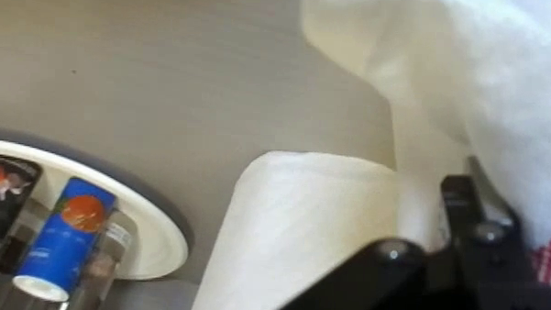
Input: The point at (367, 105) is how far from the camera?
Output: about 15.4 inches
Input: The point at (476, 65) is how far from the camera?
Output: about 5.0 inches
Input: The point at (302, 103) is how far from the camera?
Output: about 16.0 inches
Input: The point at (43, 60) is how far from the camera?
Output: about 17.3 inches
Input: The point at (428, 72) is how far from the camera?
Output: about 5.6 inches
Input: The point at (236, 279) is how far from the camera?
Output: about 15.8 inches
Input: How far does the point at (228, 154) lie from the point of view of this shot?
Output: about 18.5 inches
